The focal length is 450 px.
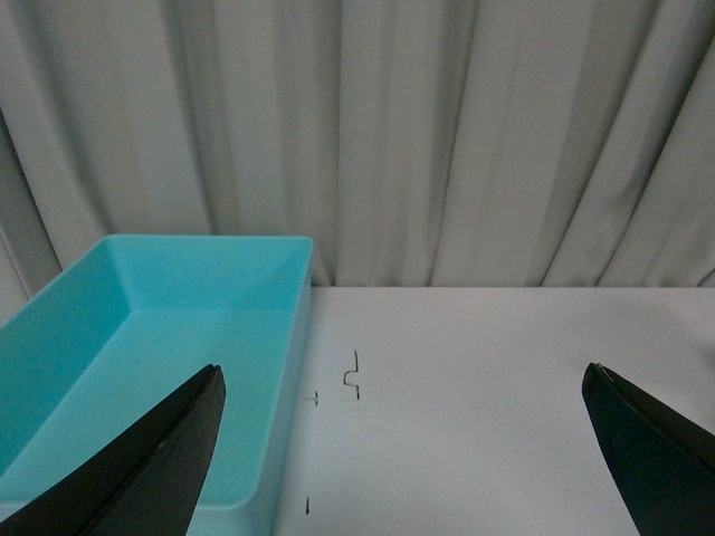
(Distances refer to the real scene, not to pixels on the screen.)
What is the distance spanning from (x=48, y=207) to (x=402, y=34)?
17.78 inches

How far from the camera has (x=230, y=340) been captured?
0.503 metres

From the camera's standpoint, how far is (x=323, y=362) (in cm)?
47.7

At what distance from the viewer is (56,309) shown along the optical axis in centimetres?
42.2

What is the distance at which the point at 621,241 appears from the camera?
0.576 metres

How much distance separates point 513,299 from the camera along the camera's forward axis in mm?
586

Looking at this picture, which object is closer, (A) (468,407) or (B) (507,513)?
(B) (507,513)

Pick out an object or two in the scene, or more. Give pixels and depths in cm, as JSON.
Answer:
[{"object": "grey curtain", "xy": [447, 134], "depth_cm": 49.7}, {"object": "turquoise bin", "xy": [146, 347], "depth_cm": 48.9}]

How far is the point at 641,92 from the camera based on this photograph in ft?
1.494

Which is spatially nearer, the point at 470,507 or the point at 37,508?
the point at 37,508

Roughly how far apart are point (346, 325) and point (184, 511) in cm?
44.9

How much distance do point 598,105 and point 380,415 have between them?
398 mm

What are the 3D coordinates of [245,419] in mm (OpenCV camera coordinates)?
(-103, 133, 408)

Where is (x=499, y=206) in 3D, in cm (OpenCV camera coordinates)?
(16.9, -8.1, 52.8)

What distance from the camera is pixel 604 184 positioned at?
1.684ft

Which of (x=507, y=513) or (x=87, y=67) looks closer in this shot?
(x=507, y=513)

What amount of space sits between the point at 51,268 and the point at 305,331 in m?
0.355

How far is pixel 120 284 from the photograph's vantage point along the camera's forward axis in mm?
521
